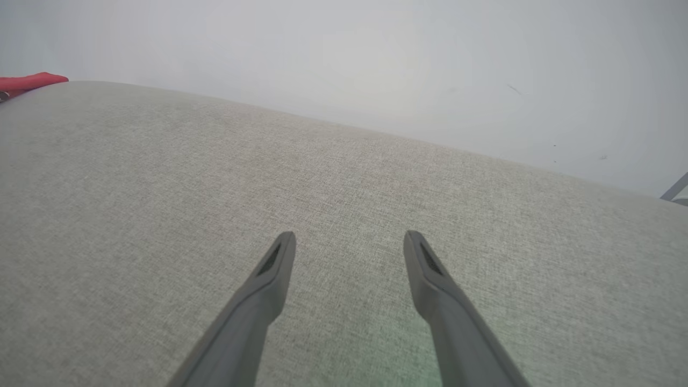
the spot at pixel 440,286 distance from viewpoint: 78 mm
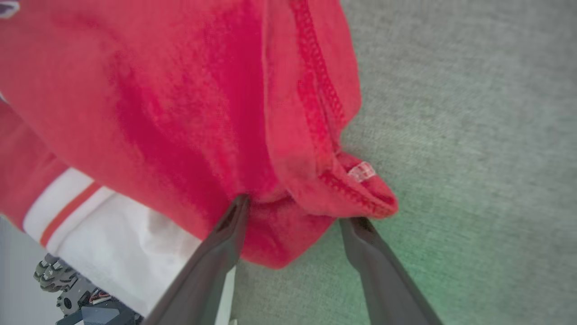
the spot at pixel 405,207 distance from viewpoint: 83 mm
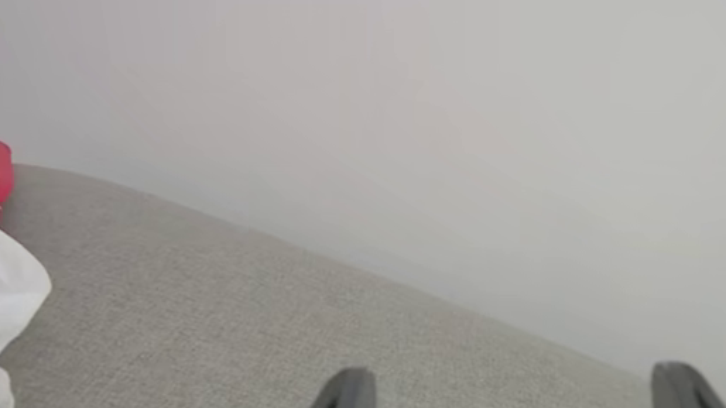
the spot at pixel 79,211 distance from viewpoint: 466 mm
